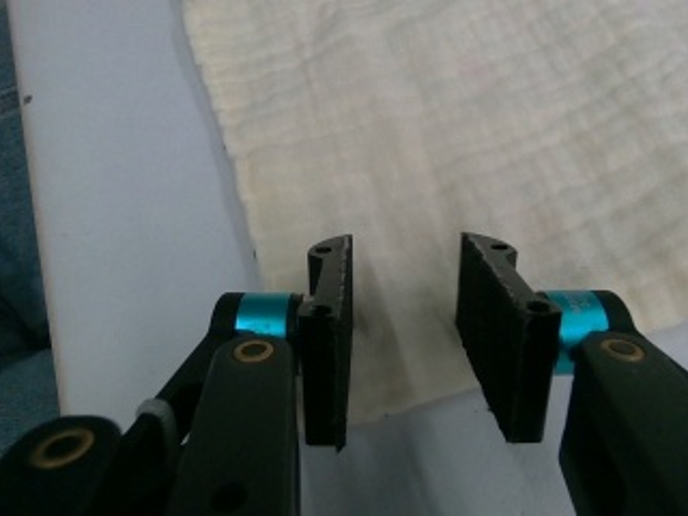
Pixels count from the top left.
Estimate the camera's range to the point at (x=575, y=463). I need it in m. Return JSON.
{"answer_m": 0.065}

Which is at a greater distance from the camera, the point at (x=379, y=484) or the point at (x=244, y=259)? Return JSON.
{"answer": "point at (x=244, y=259)"}

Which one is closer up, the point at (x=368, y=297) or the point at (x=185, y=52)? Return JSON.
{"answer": "point at (x=368, y=297)"}

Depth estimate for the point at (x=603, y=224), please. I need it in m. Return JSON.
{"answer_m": 0.116}

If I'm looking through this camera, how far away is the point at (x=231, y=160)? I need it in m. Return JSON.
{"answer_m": 0.133}

